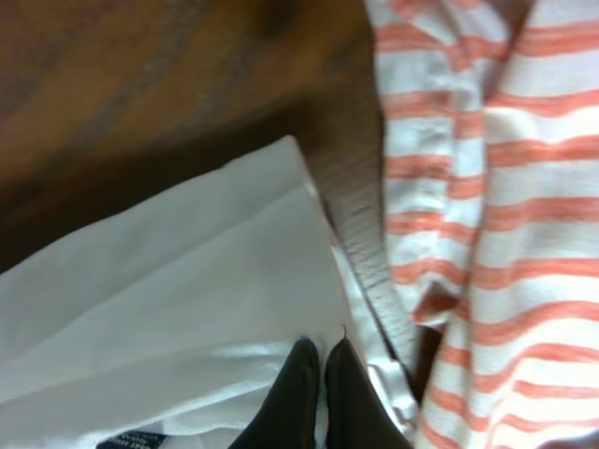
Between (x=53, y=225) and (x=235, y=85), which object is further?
(x=53, y=225)

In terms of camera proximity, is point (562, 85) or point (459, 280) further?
point (459, 280)

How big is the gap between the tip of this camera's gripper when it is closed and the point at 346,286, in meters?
0.081

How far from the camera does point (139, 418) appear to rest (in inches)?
7.71

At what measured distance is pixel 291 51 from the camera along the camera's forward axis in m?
0.137

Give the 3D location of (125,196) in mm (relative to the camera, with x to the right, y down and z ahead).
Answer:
(-68, -11, 163)

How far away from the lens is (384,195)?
15.0cm

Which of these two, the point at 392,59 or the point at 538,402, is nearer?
the point at 392,59

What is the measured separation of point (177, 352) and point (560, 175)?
172mm

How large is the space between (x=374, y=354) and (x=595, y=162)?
120 millimetres

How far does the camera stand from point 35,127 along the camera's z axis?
0.499 ft

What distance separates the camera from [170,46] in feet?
0.455

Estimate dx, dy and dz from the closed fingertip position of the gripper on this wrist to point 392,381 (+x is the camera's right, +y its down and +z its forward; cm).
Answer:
(4.0, 4.2, 10.0)

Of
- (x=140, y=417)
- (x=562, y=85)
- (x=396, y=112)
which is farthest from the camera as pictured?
(x=140, y=417)

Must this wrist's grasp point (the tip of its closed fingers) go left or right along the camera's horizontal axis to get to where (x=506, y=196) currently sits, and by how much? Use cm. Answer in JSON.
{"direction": "right", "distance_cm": 6.4}

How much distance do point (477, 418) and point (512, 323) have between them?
0.044m

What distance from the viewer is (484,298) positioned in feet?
0.464

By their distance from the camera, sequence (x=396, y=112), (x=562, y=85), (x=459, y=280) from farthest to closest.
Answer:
(x=459, y=280), (x=396, y=112), (x=562, y=85)

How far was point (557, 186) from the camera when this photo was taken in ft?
0.445

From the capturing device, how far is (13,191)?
0.163m

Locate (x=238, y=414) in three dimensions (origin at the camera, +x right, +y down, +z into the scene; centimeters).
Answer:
(-2.9, 9.1, 19.6)

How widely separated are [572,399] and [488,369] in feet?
0.186

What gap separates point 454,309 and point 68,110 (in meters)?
0.165

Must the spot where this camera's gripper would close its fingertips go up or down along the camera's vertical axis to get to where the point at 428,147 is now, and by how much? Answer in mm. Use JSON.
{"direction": "up", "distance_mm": 60}

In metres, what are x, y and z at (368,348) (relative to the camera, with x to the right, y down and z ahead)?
(0.033, 0.058, 0.187)

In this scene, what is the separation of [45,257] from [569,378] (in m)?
0.227

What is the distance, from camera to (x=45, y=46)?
140 millimetres
